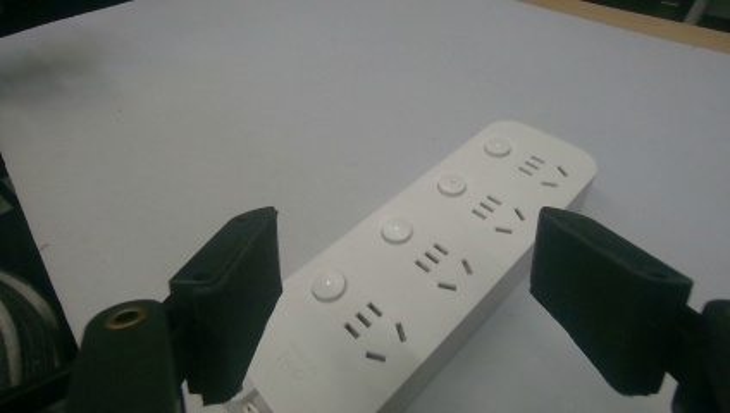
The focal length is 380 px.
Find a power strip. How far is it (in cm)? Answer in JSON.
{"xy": [388, 300], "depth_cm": 15.7}
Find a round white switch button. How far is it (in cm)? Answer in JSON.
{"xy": [331, 283], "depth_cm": 16.2}
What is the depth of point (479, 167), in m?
0.209
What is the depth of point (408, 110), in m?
0.301
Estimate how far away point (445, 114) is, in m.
0.296
